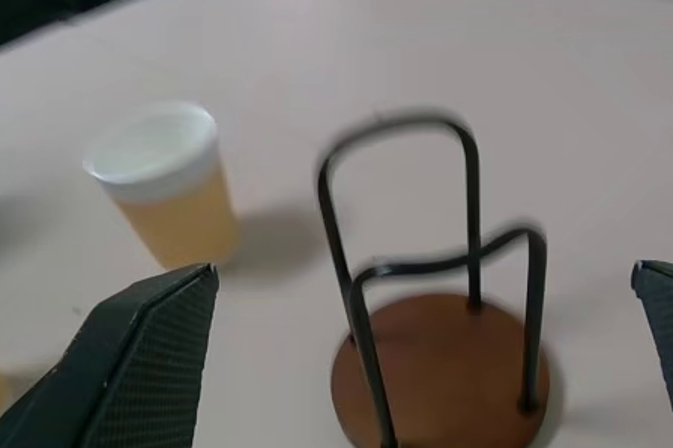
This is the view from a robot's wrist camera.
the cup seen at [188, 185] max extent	10 cm
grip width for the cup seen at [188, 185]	7 cm
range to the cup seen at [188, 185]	34 cm
